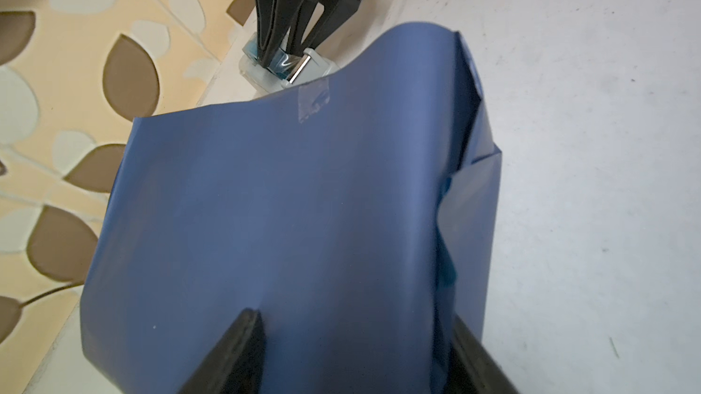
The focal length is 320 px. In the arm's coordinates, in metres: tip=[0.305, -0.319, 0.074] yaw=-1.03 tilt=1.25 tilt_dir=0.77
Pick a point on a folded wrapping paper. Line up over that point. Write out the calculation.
Folded wrapping paper: at (283, 212)
Going straight down, the gripper lands at: (352, 329)
Error right in the picture ≈ -0.021 m
Error up in the picture ≈ 0.037 m
Picture right, in the arm's axes = (cos(yaw), sin(yaw)) = (cos(-1.03), sin(-1.03)) = (0.515, -0.857)
Picture up, in the arm's axes = (-sin(yaw), cos(yaw)) = (0.857, 0.515)
Move = error right × picture right + error up × picture up = -0.021 × (0.515, -0.857) + 0.037 × (0.857, 0.515) = (0.021, 0.037) m
New position = tip + move = (0.305, -0.319) + (0.021, 0.037) = (0.326, -0.282) m
Length of the move = √(0.021² + 0.037²) = 0.043 m
Lined up already (within 0.02 m)? 0.043 ≥ 0.02, so no
